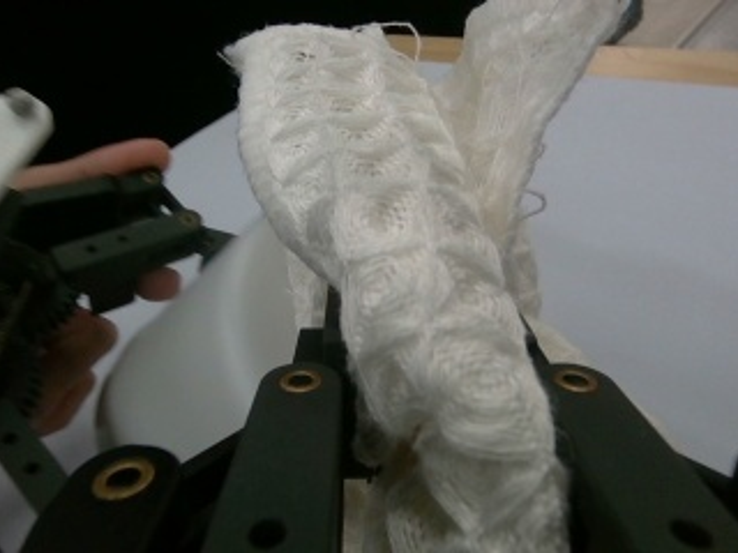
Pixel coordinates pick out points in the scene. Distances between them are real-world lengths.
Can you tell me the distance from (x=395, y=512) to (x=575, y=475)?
28 mm

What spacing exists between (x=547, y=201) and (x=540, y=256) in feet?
0.160

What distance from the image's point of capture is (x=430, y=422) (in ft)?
0.225

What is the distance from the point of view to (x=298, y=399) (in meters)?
0.072

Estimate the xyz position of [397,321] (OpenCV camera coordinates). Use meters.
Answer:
(0.004, 0.006, 0.070)

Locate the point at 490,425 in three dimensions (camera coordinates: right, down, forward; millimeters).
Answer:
(15, 19, 64)

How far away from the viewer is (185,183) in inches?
17.92

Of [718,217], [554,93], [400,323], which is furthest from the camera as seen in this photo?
[718,217]

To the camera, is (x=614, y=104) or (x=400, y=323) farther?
(x=614, y=104)

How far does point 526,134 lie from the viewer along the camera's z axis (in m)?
0.106

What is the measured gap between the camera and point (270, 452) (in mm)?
62

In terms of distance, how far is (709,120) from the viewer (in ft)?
1.049

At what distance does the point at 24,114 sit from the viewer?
0.111 meters

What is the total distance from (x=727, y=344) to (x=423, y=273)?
0.199m

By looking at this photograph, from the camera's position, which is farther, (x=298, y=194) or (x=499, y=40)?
(x=499, y=40)

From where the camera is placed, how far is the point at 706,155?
0.296m

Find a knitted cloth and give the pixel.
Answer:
[400,266]

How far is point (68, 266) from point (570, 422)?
0.497 ft
